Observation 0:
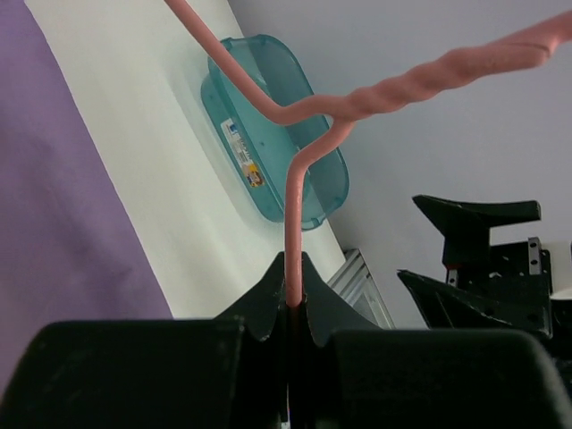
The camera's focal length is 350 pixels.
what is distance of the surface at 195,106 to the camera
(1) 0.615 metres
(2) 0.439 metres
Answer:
1
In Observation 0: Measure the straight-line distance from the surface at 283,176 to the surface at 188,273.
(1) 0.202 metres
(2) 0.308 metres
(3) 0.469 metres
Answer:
2
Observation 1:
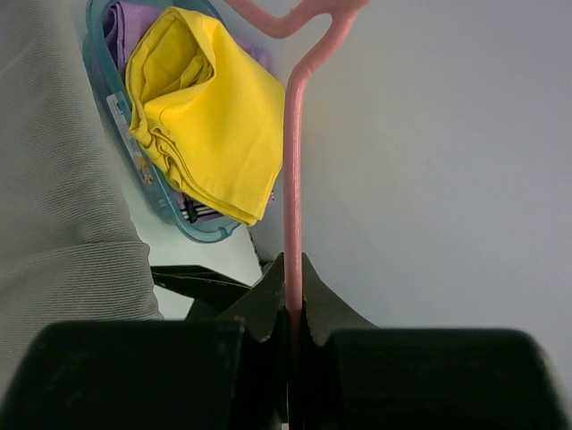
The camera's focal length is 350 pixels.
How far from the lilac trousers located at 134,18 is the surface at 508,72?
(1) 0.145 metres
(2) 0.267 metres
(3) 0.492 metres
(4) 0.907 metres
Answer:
3
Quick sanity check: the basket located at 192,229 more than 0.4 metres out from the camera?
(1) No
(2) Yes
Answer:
2
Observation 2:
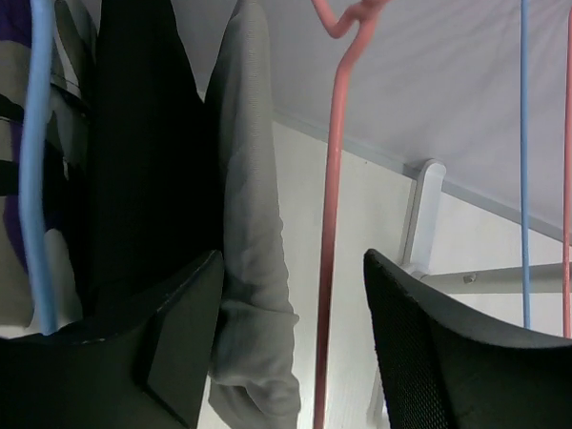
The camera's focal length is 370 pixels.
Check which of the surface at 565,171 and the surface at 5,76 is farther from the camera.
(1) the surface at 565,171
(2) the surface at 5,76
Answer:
1
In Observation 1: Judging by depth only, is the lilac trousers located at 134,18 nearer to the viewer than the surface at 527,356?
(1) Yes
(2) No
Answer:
2
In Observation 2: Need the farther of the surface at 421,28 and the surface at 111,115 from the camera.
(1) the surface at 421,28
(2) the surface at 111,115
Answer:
1
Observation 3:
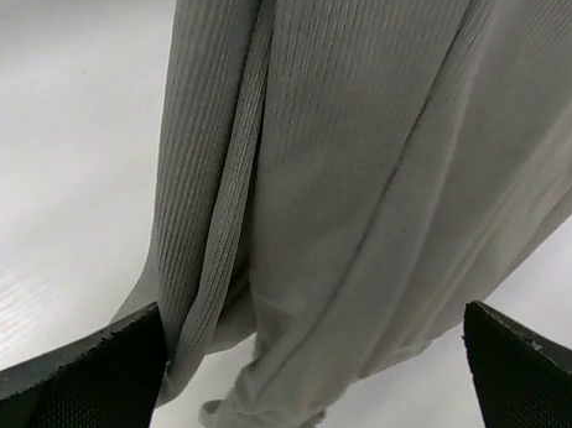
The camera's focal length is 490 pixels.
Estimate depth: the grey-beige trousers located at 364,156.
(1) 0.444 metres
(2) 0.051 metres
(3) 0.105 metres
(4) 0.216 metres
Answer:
3
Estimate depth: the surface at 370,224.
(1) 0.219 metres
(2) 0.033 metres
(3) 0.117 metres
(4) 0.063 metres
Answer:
3
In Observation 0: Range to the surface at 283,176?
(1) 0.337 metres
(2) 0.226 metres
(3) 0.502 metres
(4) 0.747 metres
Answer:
4
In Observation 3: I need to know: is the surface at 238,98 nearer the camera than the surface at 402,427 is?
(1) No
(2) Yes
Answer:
2
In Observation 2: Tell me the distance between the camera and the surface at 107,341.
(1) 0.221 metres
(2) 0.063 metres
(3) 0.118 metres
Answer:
2
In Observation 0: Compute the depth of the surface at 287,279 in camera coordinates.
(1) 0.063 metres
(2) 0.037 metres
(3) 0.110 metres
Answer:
3
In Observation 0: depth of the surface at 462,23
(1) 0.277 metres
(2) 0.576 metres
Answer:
2
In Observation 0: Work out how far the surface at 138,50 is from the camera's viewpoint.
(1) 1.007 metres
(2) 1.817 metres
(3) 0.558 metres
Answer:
3
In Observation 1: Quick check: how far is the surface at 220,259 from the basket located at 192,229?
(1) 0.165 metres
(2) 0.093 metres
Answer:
1
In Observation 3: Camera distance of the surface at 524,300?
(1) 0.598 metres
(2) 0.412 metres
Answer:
2
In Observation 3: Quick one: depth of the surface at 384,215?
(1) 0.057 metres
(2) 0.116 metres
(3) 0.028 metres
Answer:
2
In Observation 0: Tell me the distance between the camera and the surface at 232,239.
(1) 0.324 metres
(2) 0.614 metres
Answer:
2
